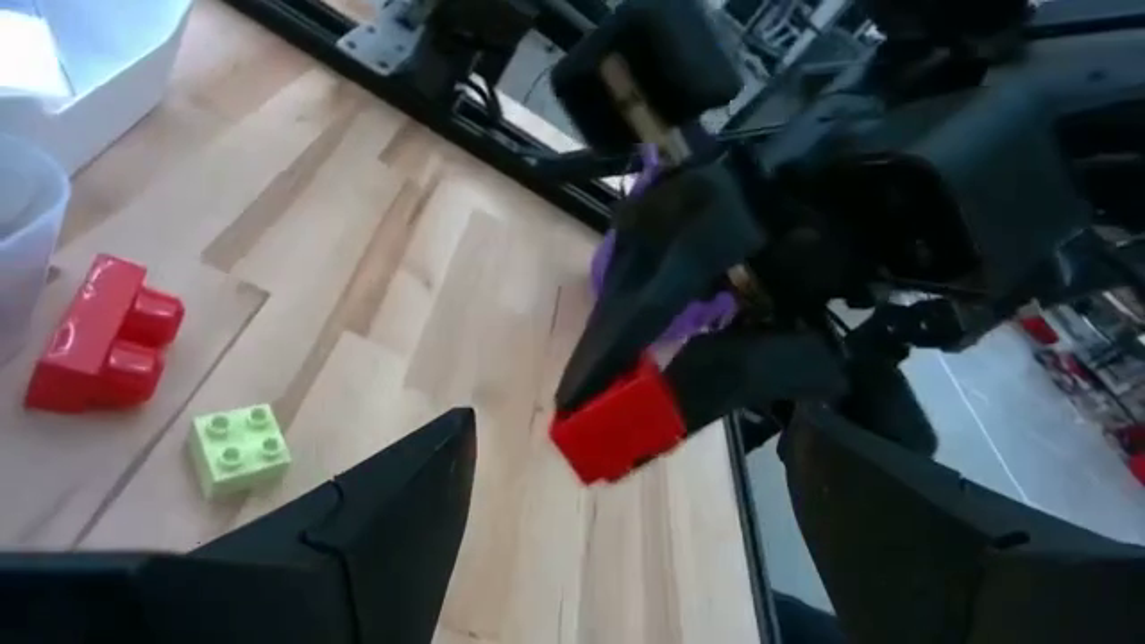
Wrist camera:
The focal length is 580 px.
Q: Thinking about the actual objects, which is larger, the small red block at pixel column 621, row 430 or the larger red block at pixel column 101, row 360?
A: the larger red block
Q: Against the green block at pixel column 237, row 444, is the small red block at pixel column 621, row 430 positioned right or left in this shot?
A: right
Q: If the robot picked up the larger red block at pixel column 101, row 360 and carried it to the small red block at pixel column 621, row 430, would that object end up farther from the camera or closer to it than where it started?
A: closer
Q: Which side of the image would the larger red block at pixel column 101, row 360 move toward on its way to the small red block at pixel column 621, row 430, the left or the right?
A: right
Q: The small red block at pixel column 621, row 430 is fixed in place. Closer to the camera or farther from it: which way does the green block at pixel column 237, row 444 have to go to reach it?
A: closer
